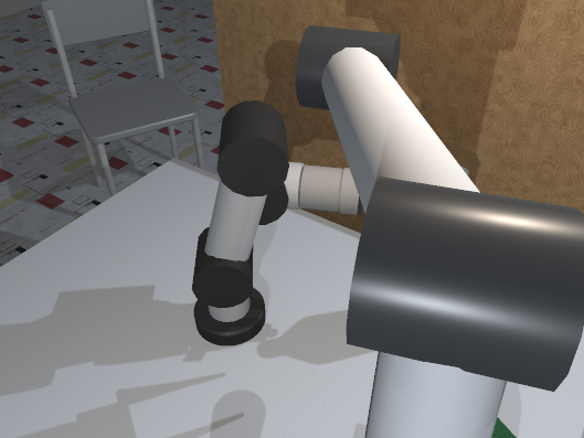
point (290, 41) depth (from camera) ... 1245mm
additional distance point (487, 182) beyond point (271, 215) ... 324mm
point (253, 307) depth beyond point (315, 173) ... 132mm
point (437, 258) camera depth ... 209mm
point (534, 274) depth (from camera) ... 201mm
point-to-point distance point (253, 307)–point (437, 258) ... 747mm
